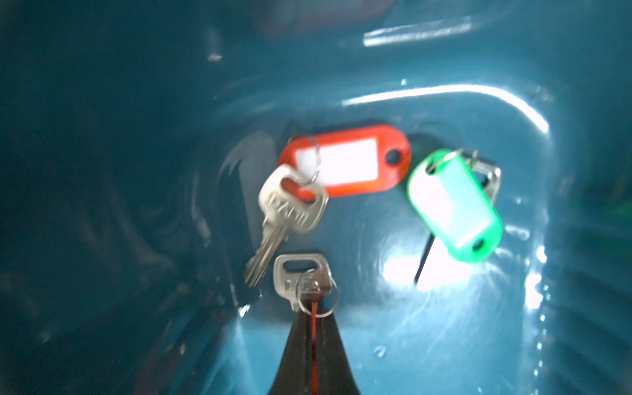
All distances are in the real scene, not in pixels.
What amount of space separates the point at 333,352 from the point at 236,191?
64mm

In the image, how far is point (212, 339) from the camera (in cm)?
9.5

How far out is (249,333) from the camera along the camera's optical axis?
105 millimetres

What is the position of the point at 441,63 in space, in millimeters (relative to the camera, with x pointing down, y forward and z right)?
(-41, 72, 41)

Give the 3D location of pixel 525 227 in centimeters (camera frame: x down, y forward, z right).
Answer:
(1.1, 8.5, 8.1)

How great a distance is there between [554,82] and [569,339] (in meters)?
0.091

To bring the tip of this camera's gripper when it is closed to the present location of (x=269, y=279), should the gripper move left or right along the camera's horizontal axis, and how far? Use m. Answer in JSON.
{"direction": "left", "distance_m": 0.020}

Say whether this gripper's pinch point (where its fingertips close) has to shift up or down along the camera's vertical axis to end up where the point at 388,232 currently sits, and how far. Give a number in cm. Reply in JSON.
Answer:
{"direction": "up", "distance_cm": 3.7}

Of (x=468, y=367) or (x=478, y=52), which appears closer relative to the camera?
(x=478, y=52)

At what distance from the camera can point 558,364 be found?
0.092 m

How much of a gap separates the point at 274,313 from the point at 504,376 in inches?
4.33

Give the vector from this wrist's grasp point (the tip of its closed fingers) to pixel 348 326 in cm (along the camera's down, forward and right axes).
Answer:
(0.5, 0.6, 1.6)

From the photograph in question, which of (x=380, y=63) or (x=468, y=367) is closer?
(x=380, y=63)

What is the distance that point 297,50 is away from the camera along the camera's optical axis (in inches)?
3.00

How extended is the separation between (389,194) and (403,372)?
0.083 metres

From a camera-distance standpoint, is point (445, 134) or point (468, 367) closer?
point (445, 134)

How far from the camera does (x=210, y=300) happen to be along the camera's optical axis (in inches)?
3.69

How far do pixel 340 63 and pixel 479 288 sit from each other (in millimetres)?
101

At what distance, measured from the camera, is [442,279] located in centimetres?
9.3

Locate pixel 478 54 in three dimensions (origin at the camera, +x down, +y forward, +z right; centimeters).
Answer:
(-4.2, 7.0, 5.2)

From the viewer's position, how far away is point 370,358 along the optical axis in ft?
0.346

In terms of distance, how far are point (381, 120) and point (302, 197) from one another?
0.128ft

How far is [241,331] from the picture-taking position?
105 mm

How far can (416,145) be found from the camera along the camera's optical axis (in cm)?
8.0

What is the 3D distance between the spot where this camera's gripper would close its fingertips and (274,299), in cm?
2.0
